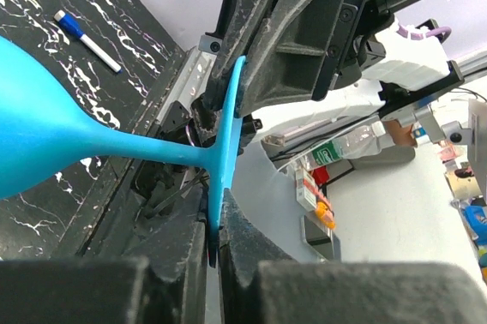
<question>How far must the arm move sideways so the gripper is aligned with the blue-capped marker at (68, 24)? (Unit: inches) Format: JSON Use signs: + is right.</question>
<answer>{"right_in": -7.6}</answer>
<question>how far in front of the tool tip is the blue-capped marker at (68, 24), along the approach
(Unit: inches) Format: JSON</question>
<answer>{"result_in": 13.8}</answer>
